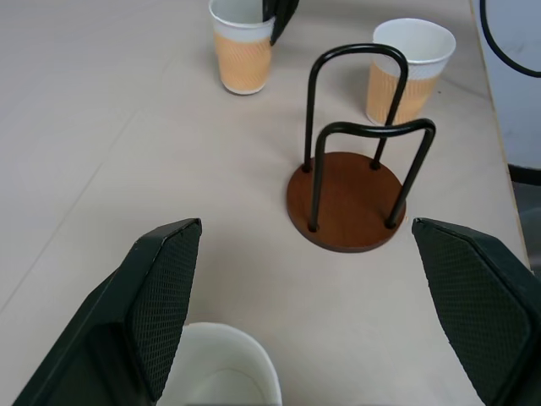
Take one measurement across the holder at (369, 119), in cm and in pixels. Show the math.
True size ≈ 15.4 cm
Opposite edges: (343, 251), (384, 45)
Apparent size = √((384 - 343)² + (251 - 45)²) = 210 px
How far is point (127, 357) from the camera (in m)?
0.062
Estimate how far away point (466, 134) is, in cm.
34.9
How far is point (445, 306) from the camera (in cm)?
8.5
